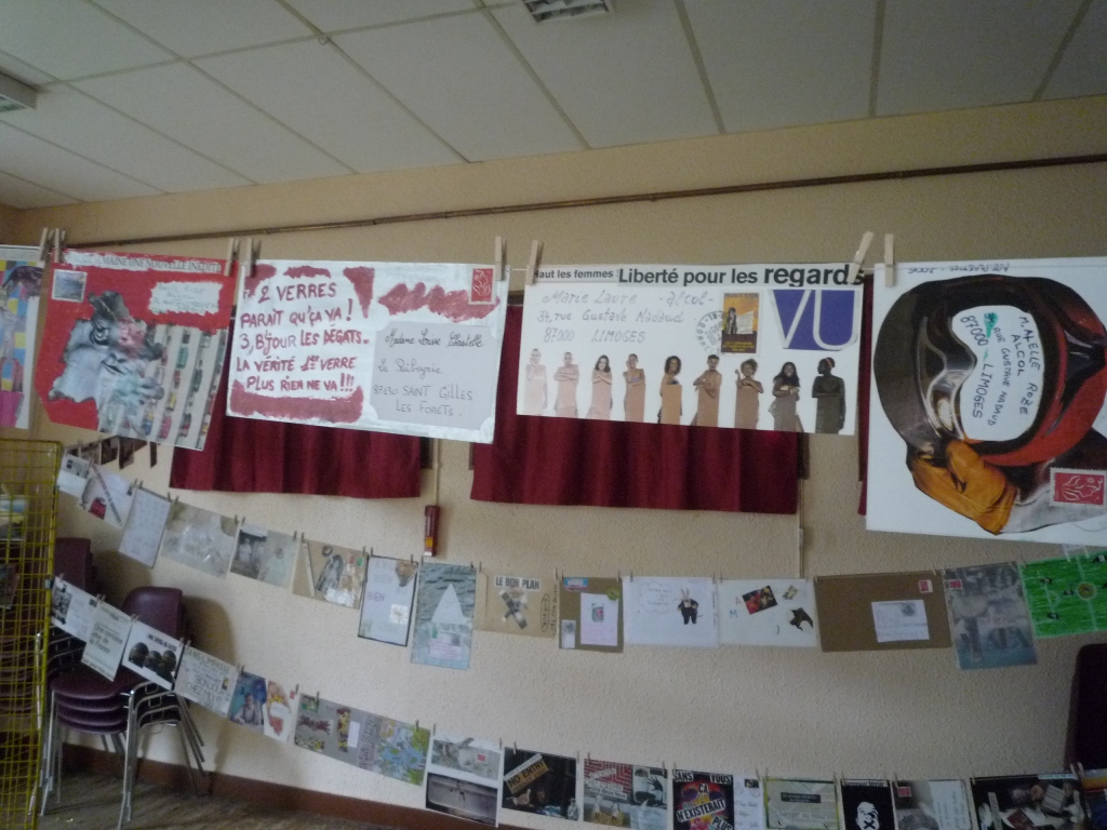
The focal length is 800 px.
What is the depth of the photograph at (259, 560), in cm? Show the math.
Edges: (234, 548), (295, 563)
True size ≈ 17.5 cm
Size in pixels = √((295 − 234)² + (563 − 548)²) = 63 px
Distance = focal length × true size ÷ size in pixels = 800 × 17.5 ÷ 63 = 222.2 cm
